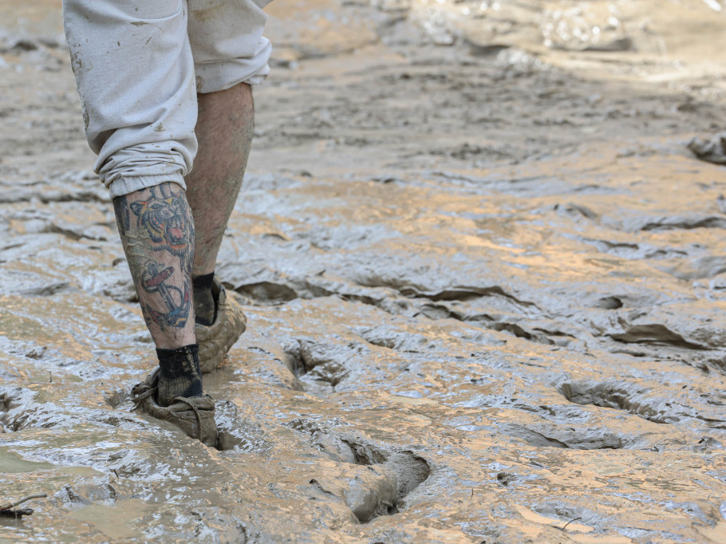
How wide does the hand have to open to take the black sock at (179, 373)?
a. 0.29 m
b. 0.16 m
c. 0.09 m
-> c.
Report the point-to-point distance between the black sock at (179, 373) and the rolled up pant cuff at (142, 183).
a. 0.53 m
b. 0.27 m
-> b.
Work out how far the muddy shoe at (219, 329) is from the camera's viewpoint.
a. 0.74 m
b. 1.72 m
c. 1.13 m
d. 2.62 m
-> b.
